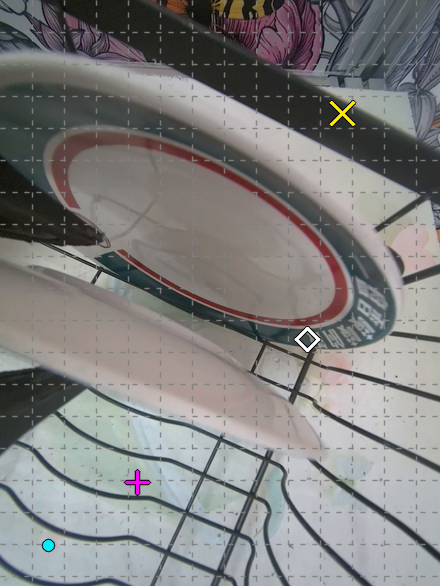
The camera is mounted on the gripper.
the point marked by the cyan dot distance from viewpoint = 17.3 cm.
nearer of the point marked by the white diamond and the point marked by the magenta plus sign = The point marked by the white diamond.
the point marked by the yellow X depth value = 8.0 cm.
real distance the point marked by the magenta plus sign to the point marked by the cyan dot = 6.8 cm.
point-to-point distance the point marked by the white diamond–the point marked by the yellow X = 10.9 cm.
